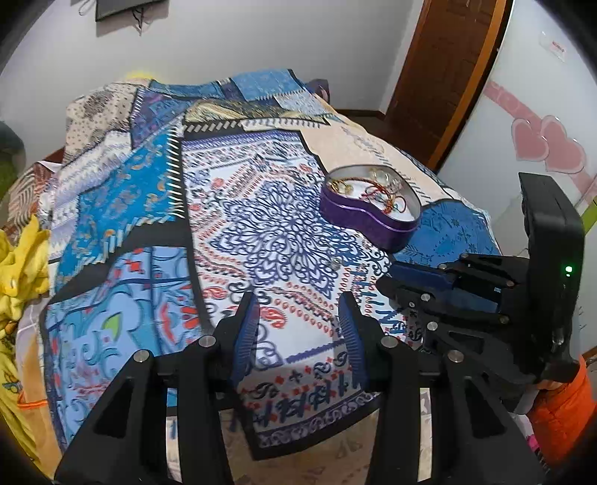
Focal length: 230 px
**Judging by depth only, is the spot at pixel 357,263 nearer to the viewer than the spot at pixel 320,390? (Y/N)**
N

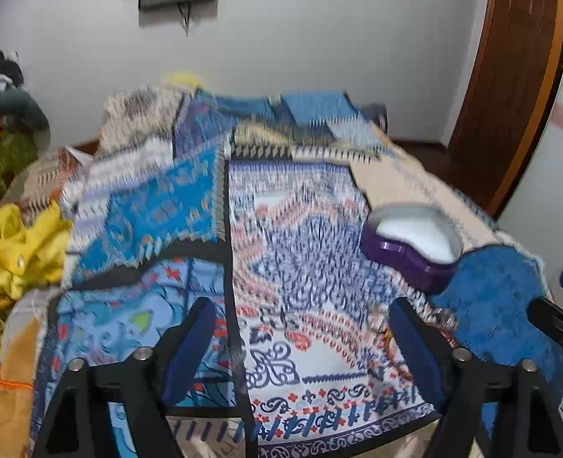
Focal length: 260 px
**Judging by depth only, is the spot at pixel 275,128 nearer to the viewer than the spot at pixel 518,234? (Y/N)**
Y

